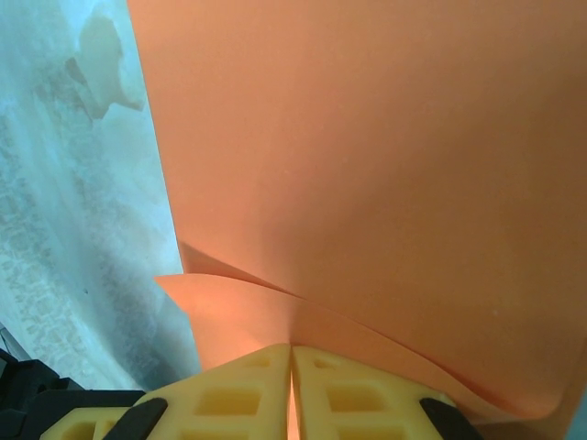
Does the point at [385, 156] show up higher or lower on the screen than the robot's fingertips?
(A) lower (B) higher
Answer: B
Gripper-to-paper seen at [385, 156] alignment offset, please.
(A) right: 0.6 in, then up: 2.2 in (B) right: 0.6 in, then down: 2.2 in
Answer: A
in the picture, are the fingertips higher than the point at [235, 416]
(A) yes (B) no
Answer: A
